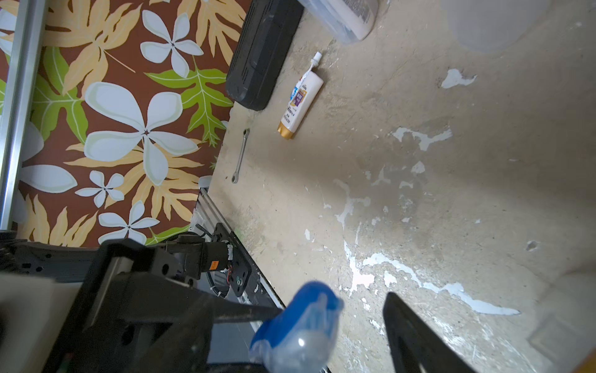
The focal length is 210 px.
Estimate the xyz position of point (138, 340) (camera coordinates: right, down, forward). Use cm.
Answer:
(-8.0, 7.3, 10.7)

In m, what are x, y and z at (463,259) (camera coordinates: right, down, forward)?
(0.164, 0.067, 0.205)

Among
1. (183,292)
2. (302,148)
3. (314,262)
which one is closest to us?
(183,292)

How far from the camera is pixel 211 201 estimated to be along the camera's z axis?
65.9 cm

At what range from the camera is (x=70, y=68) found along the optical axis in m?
0.460

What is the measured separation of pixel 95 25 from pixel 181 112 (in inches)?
9.00

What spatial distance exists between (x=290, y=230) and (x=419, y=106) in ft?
0.874

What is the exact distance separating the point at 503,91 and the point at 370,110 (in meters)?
0.137

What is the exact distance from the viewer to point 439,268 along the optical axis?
21.8 cm

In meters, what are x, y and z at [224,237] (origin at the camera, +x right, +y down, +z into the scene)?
(-0.187, 0.126, 0.543)

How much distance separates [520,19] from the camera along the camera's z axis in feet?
0.660

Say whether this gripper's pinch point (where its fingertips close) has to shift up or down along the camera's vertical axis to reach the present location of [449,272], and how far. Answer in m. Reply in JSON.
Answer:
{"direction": "down", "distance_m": 0.031}

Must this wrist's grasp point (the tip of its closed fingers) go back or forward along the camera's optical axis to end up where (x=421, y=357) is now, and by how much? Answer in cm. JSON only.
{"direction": "back", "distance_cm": 2.7}

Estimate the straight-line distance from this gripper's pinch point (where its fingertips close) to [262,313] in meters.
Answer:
0.032

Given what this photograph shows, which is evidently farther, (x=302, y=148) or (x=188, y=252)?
(x=188, y=252)

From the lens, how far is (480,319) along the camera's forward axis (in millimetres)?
191

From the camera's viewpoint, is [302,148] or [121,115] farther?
[121,115]

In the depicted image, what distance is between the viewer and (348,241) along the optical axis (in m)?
0.298

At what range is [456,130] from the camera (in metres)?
0.225

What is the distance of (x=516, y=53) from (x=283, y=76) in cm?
37.9

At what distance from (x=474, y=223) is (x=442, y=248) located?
0.037m

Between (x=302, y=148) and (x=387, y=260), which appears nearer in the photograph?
(x=387, y=260)

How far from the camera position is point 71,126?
48.9 cm

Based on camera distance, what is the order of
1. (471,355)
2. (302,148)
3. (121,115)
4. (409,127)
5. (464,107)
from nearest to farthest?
(471,355) → (464,107) → (409,127) → (302,148) → (121,115)

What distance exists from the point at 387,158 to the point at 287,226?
208mm

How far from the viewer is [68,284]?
12.6cm

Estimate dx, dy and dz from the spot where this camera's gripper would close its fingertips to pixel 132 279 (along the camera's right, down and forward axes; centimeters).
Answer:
(-8.5, -0.5, 1.3)
